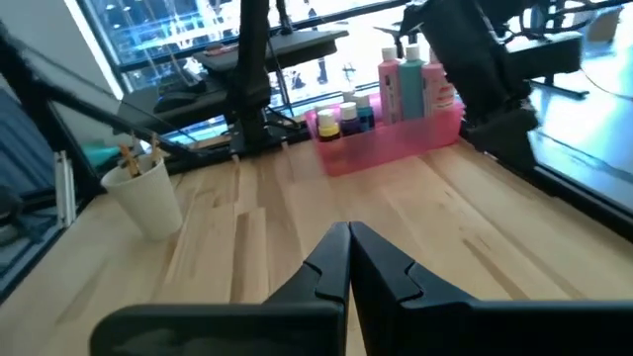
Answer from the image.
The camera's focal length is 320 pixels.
Which lies at a shorter distance from the camera: the point at (426,231) or the point at (415,68)?

The point at (426,231) is nearer.

What's the camera depth reading for the point at (233,37)? No need to be exact.

Roughly 3196 mm from the viewpoint.

farther from camera: the point at (177,173) than the point at (603,122)? True or false?

false

What's the as-the-crow-flies distance from the point at (426,231) to the point at (561,141)? No need to be exact.

~2162 mm

Between the point at (561,141) and the point at (258,287), which is at greater depth?

I think the point at (561,141).

Roughly how far is the point at (415,68) from the point at (258,287) in the actual scene? No need to be exact.

410 mm

How far does the point at (603,122) sit from the point at (177,173)? No need to be exact.

2632 mm

